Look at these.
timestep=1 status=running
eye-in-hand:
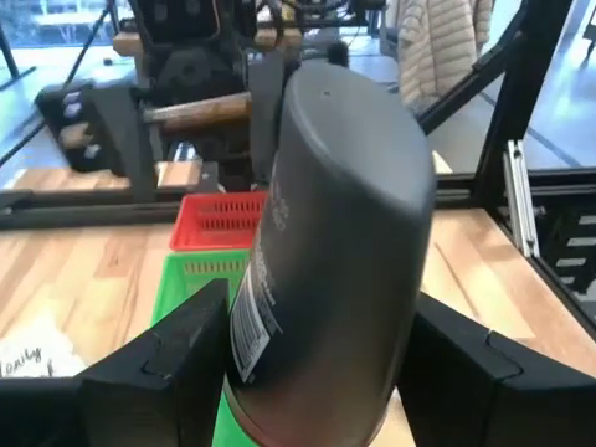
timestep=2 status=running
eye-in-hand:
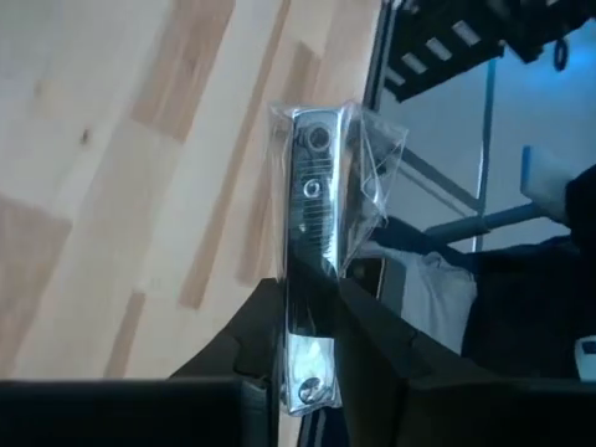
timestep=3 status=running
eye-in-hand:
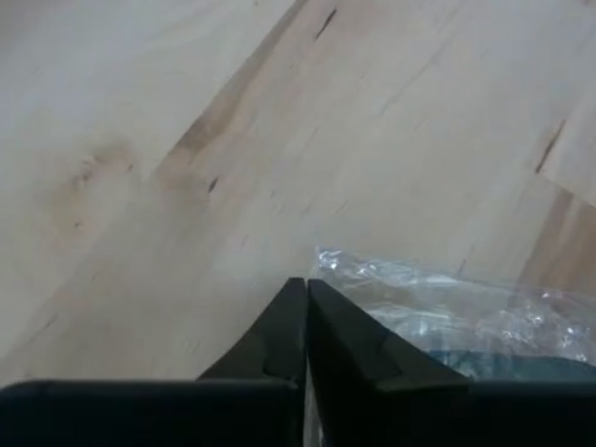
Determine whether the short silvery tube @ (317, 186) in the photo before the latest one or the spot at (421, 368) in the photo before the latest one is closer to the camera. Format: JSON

{"estimate": "spot at (421, 368) in the photo before the latest one"}

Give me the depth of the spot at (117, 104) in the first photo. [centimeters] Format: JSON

{"estimate_cm": 21.0}

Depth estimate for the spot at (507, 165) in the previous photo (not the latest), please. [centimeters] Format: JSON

{"estimate_cm": 217.1}

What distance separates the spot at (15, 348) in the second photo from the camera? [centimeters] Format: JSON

{"estimate_cm": 19.0}

